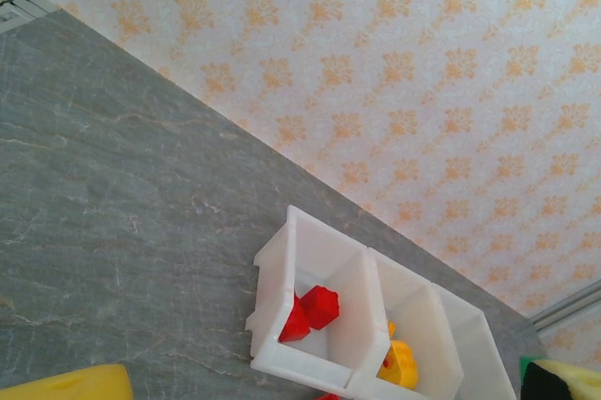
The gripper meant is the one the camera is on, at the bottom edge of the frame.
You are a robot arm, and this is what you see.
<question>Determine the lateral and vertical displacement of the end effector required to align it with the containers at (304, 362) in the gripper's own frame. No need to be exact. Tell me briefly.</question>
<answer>It's 1in left and 8in down.</answer>
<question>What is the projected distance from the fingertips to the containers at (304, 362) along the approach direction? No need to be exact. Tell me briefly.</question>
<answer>Roughly 9in ahead of the tips.</answer>
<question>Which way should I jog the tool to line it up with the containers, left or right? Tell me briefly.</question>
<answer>Left, that's it.</answer>
